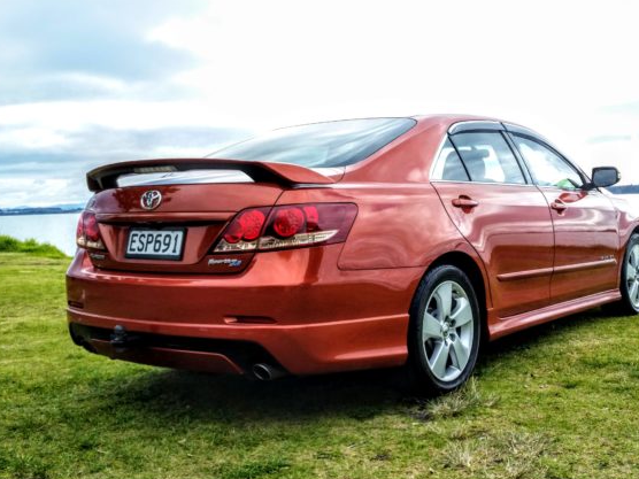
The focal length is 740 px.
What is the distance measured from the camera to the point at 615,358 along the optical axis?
14.3 feet

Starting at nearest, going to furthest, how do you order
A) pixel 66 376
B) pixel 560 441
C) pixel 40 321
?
pixel 560 441, pixel 66 376, pixel 40 321

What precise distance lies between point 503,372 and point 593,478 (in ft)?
5.44

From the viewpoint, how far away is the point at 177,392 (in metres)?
4.08

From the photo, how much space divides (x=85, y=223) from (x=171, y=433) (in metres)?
1.18

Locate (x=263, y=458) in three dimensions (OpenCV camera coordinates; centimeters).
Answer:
(-22, 87, 296)

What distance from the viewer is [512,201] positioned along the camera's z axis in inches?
173

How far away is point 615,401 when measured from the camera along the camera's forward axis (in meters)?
3.49

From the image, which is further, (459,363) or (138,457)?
(459,363)

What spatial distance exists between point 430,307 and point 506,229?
864 mm

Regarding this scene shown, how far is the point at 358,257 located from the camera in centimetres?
327

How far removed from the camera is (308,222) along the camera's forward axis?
316cm

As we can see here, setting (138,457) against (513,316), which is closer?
(138,457)

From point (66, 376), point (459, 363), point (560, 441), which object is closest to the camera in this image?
point (560, 441)

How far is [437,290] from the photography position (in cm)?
367

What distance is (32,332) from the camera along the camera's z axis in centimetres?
601

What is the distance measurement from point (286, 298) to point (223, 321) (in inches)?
11.3

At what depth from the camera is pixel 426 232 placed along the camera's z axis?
358 cm

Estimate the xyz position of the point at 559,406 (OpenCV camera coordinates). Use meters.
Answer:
(1.14, 0.79, 3.46)

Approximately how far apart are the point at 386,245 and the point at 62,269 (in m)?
8.79

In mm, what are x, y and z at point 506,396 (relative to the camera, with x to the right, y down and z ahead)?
(941, 794, 3681)

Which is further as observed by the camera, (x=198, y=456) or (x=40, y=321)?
(x=40, y=321)

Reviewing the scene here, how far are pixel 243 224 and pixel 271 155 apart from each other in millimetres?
902
